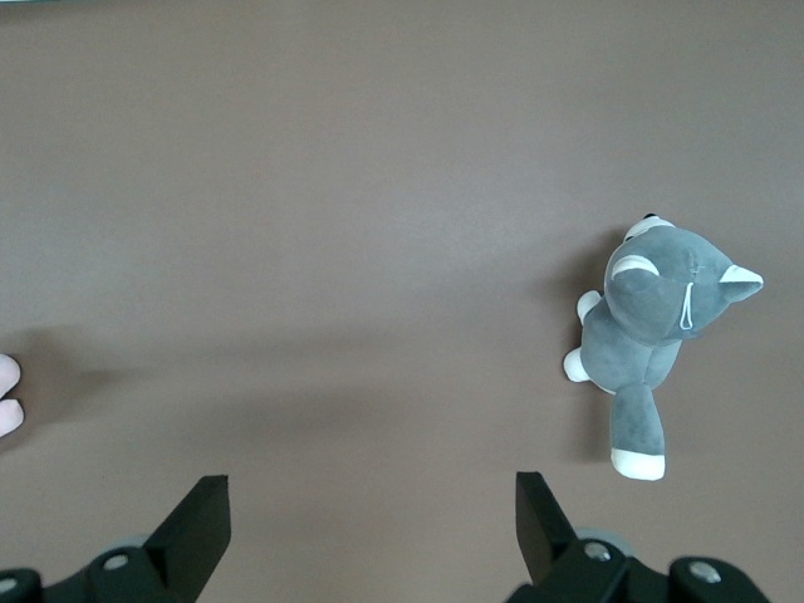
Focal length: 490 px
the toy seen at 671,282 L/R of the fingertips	right
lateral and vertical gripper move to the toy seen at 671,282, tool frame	10.3 in to the right / 1.8 in up
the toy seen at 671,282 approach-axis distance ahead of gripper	11.4 in
